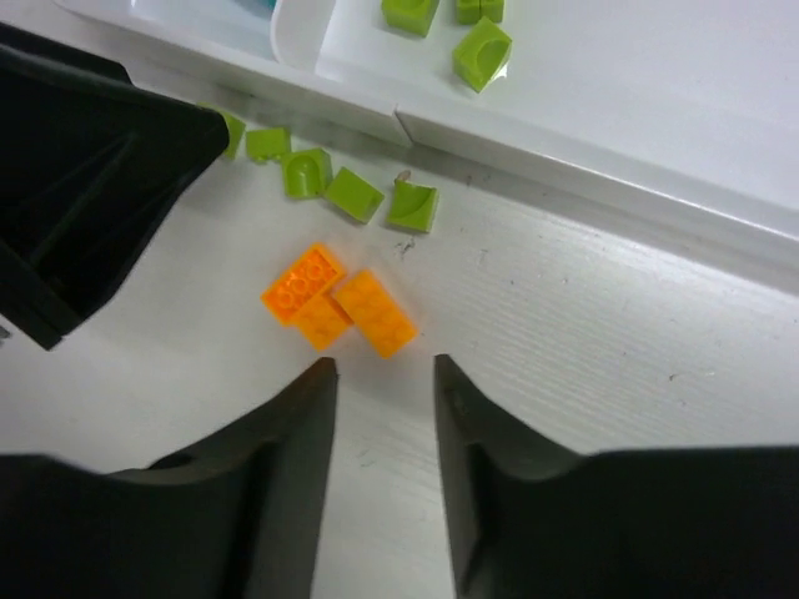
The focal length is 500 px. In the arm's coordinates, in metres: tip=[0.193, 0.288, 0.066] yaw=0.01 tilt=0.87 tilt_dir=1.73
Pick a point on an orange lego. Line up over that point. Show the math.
Orange lego: at (362, 296)
Going straight down, the gripper lands at: (409, 350)
Offset right in the image ≈ -0.016 m
Offset up in the image ≈ 0.022 m
Image right, in the arm's axes = (cos(yaw), sin(yaw)) = (cos(0.01), sin(0.01)) = (1.000, 0.010)
Image up, in the arm's axes = (-sin(yaw), cos(yaw)) = (-0.010, 1.000)
Move = offset right × image right + offset up × image up = -0.016 × (1.000, 0.010) + 0.022 × (-0.010, 1.000) = (-0.016, 0.022) m
New position = tip + move = (0.193, 0.288) + (-0.016, 0.022) = (0.177, 0.310) m
Length of the move = √((-0.016)² + 0.022²) = 0.027 m
Lined up to begin with (within 0.02 m)? 0.027 ≥ 0.02, so no
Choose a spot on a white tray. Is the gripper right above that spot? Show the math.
White tray: at (651, 109)
Going straight down, the gripper lands at: (409, 350)
Offset right in the image ≈ 0.088 m
Offset up in the image ≈ 0.085 m
Image right, in the arm's axes = (cos(yaw), sin(yaw)) = (cos(0.01), sin(0.01)) = (1.000, 0.010)
Image up, in the arm's axes = (-sin(yaw), cos(yaw)) = (-0.010, 1.000)
Move = offset right × image right + offset up × image up = 0.088 × (1.000, 0.010) + 0.085 × (-0.010, 1.000) = (0.087, 0.086) m
New position = tip + move = (0.193, 0.288) + (0.087, 0.086) = (0.280, 0.374) m
Length of the move = √(0.087² + 0.086²) = 0.122 m
Lined up (within 0.02 m)? 0.122 ≥ 0.02, so no
